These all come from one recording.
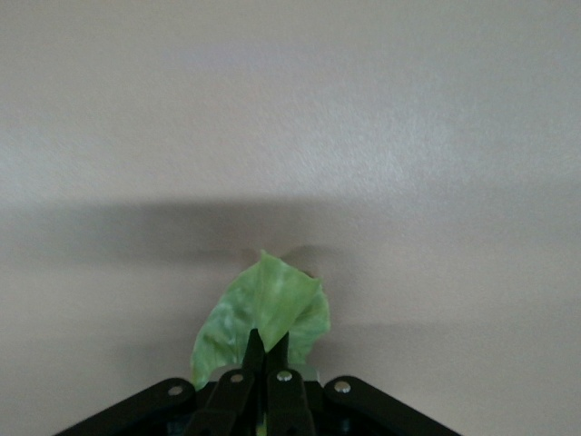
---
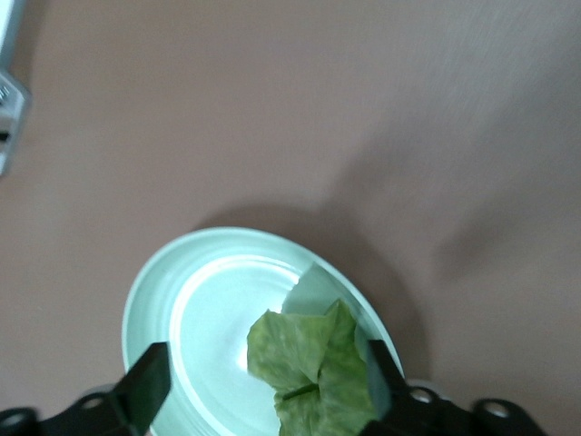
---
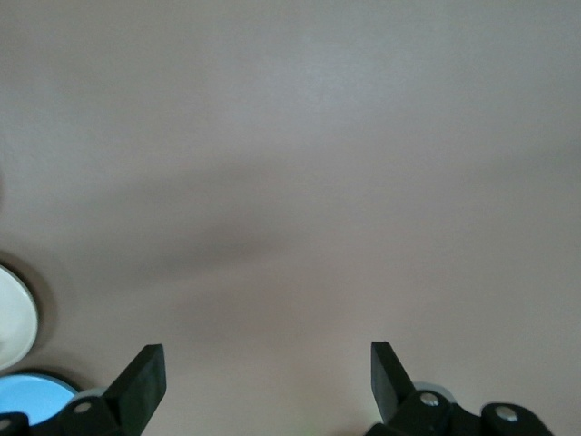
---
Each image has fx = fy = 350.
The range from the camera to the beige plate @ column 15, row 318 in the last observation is 520 mm.
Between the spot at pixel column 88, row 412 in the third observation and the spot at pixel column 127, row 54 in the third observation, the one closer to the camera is the spot at pixel column 88, row 412 in the third observation.
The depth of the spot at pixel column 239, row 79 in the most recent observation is 483 mm.
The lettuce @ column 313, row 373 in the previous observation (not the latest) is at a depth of 165 mm.
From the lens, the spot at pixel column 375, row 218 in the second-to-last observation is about 190 mm away.
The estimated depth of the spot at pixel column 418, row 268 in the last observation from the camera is 576 mm.
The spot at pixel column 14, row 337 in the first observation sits 167 mm from the camera.
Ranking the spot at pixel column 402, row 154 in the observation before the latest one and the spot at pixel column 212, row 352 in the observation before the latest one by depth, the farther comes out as the spot at pixel column 212, row 352 in the observation before the latest one.
